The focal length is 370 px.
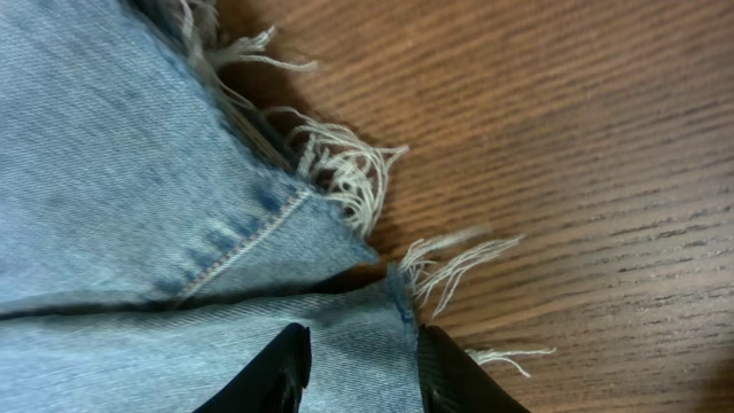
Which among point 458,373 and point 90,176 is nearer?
point 458,373

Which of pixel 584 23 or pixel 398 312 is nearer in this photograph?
pixel 584 23

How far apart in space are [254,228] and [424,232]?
42mm

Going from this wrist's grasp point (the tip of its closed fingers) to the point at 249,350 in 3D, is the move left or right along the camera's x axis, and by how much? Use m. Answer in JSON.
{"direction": "left", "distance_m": 0.033}

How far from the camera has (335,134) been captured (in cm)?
8.9

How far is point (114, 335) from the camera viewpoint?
0.363ft

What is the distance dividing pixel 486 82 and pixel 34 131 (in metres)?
0.101

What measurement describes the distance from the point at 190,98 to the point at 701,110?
0.105 metres

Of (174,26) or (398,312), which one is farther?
(398,312)

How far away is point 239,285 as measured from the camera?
0.330 feet

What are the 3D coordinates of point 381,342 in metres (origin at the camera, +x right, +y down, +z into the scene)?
(0.005, 0.037, 0.099)

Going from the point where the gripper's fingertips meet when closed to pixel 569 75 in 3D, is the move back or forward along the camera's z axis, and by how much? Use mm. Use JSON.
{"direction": "back", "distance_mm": 18}

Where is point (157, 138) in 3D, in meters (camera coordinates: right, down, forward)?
(-0.046, -0.015, 0.082)

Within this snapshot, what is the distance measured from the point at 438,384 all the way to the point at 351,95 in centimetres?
6.5

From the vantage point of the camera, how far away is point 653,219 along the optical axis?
0.084 meters

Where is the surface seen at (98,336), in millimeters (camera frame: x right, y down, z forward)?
(-81, 40, 112)

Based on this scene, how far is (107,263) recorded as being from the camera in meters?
0.100

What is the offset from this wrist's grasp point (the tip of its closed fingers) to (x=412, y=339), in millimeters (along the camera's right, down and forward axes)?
(13, 1, 5)

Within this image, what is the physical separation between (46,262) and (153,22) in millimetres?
76

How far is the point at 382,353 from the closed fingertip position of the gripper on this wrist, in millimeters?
9

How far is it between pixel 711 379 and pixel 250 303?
121 millimetres

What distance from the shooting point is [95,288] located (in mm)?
107

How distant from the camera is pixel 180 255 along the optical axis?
0.098 meters

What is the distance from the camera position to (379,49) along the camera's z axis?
3.20 inches

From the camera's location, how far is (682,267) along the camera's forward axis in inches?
3.38
